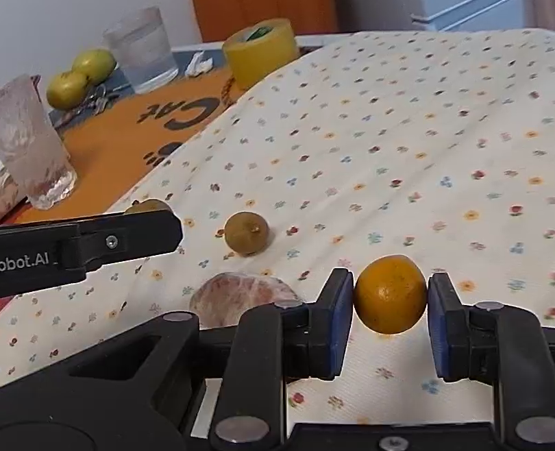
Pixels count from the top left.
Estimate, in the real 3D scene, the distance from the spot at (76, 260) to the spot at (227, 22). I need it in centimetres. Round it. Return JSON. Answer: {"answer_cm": 116}
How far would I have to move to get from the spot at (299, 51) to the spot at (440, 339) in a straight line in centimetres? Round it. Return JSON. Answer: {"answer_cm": 48}
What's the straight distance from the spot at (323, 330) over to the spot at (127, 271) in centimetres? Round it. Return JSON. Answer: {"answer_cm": 28}
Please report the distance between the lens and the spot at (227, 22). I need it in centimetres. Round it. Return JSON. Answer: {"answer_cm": 120}
